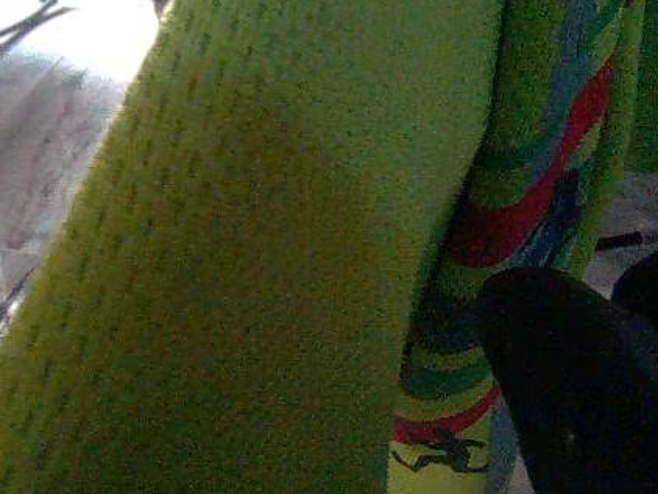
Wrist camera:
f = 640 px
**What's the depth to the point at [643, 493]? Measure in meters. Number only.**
0.064

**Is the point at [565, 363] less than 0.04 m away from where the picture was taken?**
no

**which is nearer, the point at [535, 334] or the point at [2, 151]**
point at [535, 334]

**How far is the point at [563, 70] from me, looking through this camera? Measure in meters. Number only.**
0.094

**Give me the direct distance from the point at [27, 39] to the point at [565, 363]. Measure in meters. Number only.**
1.502

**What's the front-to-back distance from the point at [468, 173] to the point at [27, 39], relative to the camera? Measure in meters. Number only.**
1.238

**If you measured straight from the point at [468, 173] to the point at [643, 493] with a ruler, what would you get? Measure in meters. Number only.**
0.046

